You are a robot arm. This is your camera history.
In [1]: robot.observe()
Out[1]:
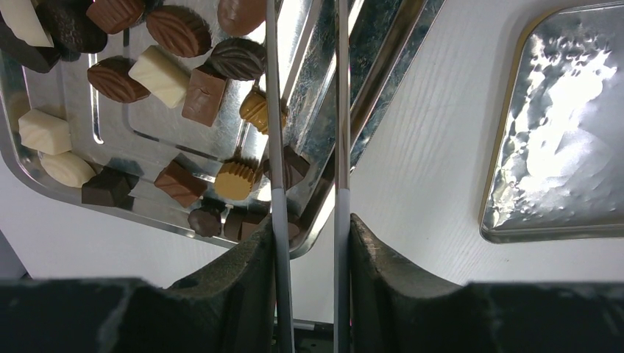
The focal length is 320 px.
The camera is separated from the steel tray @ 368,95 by 21.4 centimeters.
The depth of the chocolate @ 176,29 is 18.2 centimeters.
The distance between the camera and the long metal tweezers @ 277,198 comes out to 12.5 centimeters.
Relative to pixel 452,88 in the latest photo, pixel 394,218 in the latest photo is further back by 6.9 centimeters.
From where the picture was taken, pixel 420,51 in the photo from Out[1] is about 19.7 centimeters away.
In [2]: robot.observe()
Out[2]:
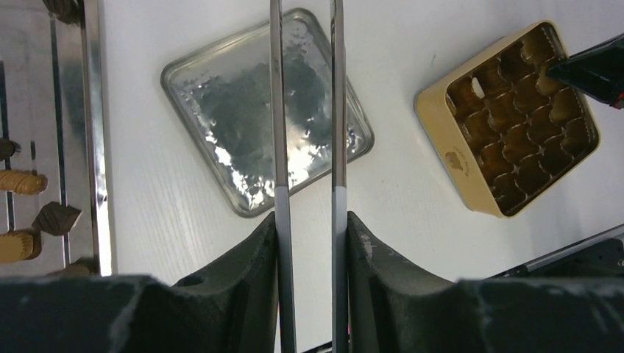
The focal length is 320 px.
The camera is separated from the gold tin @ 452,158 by 38.7 centimeters.
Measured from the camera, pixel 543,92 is 39.5 centimeters away.
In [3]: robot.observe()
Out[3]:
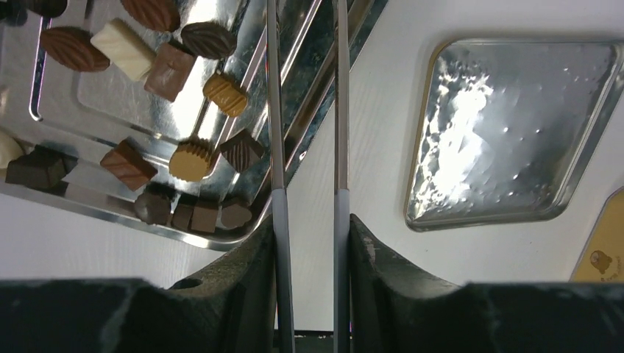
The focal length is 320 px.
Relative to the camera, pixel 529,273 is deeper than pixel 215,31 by 19.5 centimeters.
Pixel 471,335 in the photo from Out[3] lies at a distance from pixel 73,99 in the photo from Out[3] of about 28.1 centimeters.
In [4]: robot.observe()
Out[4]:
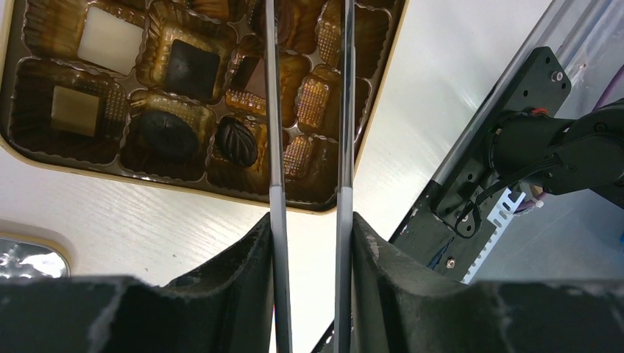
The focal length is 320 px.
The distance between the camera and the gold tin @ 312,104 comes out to 21.6 centimeters.
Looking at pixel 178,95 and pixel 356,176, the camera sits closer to pixel 178,95.
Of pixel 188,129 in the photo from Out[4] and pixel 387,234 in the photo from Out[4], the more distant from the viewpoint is pixel 387,234 in the photo from Out[4].
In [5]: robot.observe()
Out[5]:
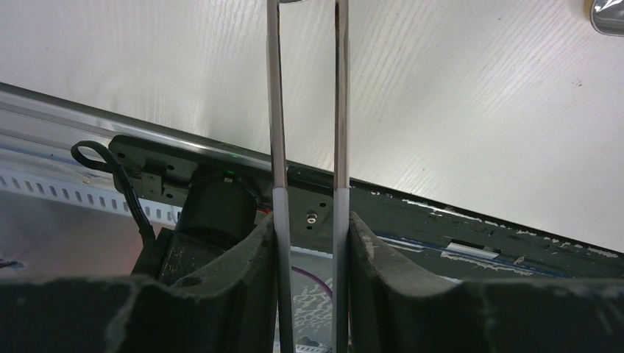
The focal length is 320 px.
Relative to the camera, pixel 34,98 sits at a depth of 23.7 centimeters.
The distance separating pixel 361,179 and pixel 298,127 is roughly 8.0 centimeters.
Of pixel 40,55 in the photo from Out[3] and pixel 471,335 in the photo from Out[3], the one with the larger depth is pixel 40,55 in the photo from Out[3].
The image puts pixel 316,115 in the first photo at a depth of 22.7 centimeters.
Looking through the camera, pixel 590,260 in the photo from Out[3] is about 39.1 centimeters away.
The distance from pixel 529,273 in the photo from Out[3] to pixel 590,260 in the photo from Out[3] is 7.1 centimeters.
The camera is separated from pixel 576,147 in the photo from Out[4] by 22.1 centimeters.
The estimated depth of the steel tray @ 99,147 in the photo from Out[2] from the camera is 31.6 centimeters.
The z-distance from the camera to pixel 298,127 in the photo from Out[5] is 25.4 centimeters.
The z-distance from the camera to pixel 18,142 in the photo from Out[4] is 14.4 centimeters.
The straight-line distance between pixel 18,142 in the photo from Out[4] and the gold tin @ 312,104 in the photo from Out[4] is 15.5 centimeters.
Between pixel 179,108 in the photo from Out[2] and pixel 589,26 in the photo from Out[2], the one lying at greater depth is pixel 589,26 in the photo from Out[2].
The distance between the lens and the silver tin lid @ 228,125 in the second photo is 34.8 centimeters.
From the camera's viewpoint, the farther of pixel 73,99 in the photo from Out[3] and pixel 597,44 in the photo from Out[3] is pixel 597,44 in the photo from Out[3].
